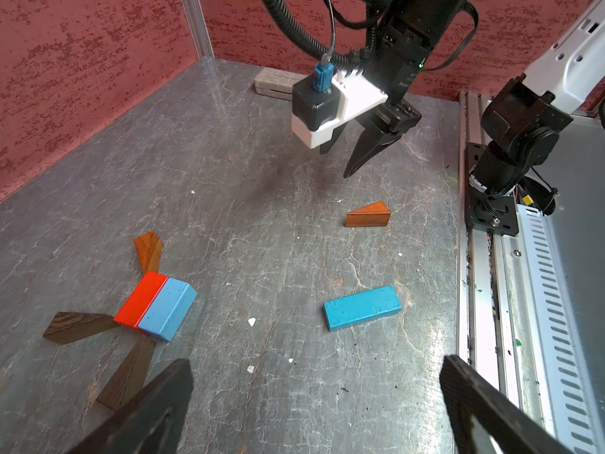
(1) Tell me the distance between the camera and pixel (x=591, y=375). (in cm) Number only.
Solution: 25.7
(2) Tell me the distance between the camera and pixel (x=337, y=415). (in cm) Number only.
Solution: 25.4
(3) Tell me how far into the scene pixel (x=591, y=183) sits, measured from the camera. (in cm) Number only.
Solution: 42.0
(4) Based on this photo, what's the distance between pixel (x=556, y=278) and pixel (x=510, y=289) in cm? Number only.
Solution: 7.1
(5) What is the distance between the camera and pixel (x=111, y=203) in cm? Number only.
Solution: 43.3
(6) What is the Euclidean distance between pixel (x=594, y=228) and pixel (x=111, y=203) in cm? Number only.
Solution: 76.5
